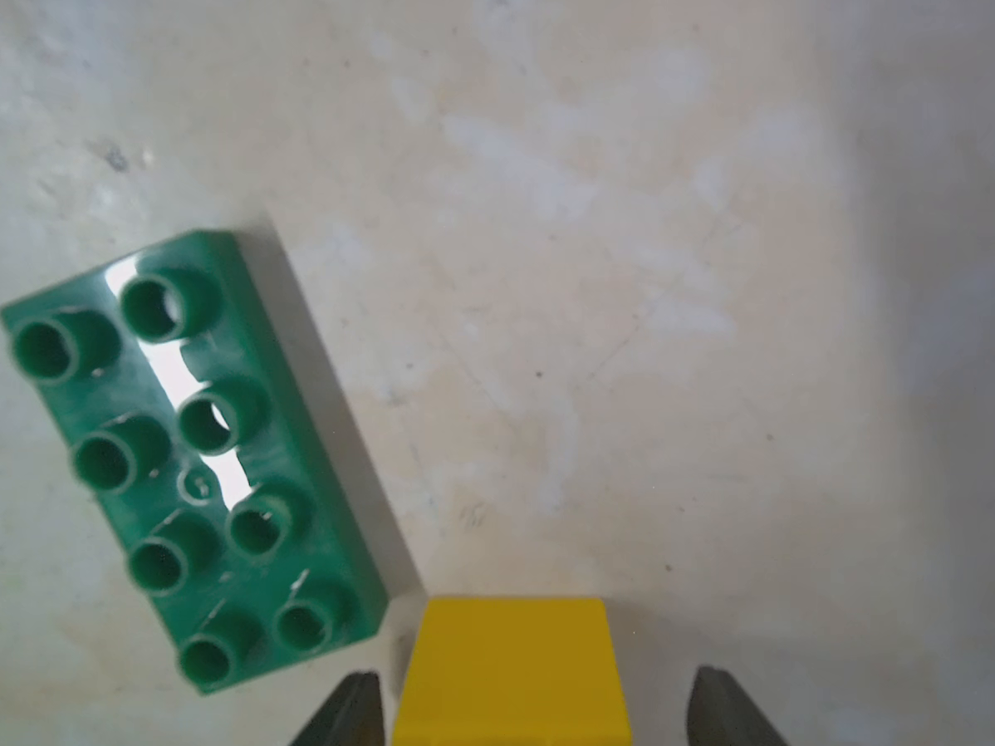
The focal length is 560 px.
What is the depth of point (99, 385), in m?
0.082
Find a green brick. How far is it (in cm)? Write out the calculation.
Pixel: (144, 347)
Opposite edges: (109, 264), (281, 666)
Size in the image = sqrt((281 - 109)^2 + (666 - 264)^2) = 437 px
Actual size: about 6.3 cm
Distance = focal length * actual size / size in the image = 560 * 6.3 / 437 = 8.1 cm
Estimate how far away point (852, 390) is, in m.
0.093
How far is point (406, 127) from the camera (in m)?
0.083
